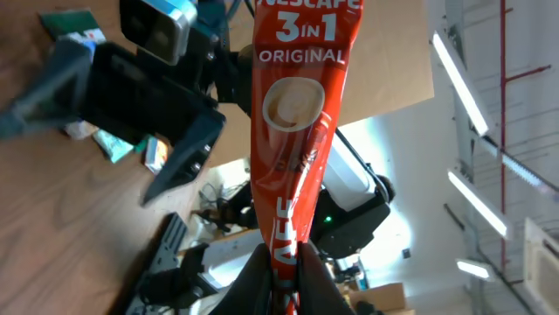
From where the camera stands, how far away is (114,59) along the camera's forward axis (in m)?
0.215

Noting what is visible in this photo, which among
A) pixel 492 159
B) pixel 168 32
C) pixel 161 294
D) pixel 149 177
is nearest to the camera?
pixel 168 32

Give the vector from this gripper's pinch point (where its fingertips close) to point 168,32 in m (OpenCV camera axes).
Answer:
(-0.073, -0.114, 0.087)

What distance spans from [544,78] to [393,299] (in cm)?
306.0

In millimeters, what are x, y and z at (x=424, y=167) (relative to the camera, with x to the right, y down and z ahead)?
(1895, 134, 3745)

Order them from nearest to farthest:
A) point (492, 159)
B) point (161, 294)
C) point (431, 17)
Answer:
point (161, 294) → point (431, 17) → point (492, 159)

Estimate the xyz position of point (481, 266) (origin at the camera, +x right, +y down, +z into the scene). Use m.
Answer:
(2.676, 1.458, 3.761)

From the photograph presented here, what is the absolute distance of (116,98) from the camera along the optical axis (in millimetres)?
225

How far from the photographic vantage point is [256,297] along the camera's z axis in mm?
61

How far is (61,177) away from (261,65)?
520 mm

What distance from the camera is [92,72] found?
218mm

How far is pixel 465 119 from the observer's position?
3.274 m

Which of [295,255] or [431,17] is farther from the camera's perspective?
[431,17]

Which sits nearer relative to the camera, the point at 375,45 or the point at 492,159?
the point at 375,45

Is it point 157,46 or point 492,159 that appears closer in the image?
point 157,46

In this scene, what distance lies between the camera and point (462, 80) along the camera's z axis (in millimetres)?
2693

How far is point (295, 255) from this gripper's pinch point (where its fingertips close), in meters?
0.015

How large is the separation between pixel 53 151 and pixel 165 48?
401 millimetres

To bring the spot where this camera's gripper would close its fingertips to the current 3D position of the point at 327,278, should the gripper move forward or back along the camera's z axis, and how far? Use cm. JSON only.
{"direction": "back", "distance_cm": 2.7}

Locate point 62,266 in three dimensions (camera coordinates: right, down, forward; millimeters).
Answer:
(-325, 161, 416)

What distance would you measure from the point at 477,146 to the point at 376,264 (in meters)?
2.387

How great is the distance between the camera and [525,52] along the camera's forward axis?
8.290 feet

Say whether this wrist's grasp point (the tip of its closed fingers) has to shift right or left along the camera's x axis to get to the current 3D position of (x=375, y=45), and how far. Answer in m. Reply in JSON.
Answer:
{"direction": "right", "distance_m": 0.267}

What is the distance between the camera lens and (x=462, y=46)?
2750 mm

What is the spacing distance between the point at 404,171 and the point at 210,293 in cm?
375.0

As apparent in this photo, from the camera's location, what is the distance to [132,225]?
57.2 centimetres

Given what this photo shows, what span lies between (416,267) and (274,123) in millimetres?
5286
